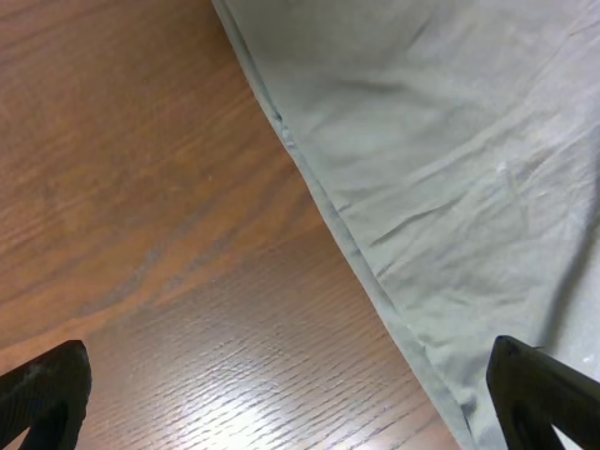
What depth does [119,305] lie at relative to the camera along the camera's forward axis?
0.877 ft

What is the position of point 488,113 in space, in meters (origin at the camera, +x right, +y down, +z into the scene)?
(0.124, -0.074, 0.271)

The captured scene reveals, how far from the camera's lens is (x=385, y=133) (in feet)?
0.848

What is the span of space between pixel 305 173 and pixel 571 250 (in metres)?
0.188

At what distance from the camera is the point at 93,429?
0.267m

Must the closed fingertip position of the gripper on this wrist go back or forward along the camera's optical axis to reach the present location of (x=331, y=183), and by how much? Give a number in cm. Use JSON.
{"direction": "forward", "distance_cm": 17.0}

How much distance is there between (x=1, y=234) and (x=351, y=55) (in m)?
0.257

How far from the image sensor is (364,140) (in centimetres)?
25.9

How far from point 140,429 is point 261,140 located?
21.1 centimetres

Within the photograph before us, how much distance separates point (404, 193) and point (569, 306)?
138mm

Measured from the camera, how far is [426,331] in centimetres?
27.7

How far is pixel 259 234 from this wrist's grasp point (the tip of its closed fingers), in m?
0.181

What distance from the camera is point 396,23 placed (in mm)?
251

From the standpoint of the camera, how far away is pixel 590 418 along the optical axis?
0.063 m

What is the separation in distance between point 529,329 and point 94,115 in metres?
0.326

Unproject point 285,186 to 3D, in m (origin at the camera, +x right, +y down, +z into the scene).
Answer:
(-0.010, -0.026, 0.272)

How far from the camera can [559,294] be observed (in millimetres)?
280

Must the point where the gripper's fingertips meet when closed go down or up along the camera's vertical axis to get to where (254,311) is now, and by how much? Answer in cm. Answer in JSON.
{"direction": "down", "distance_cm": 2.4}

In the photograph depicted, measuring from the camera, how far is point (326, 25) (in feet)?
0.834

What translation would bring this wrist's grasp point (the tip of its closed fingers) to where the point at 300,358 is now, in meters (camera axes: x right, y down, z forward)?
(0.004, 0.056, 0.180)

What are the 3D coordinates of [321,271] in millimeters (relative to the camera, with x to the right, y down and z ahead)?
(15, 32, 275)

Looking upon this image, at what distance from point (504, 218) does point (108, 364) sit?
11.18 inches
